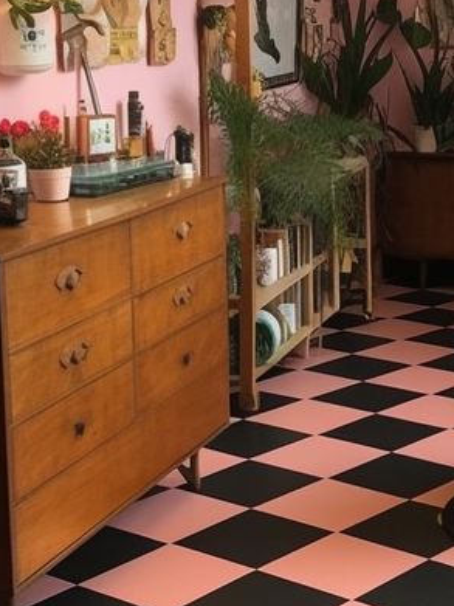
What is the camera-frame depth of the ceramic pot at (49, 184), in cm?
348.4
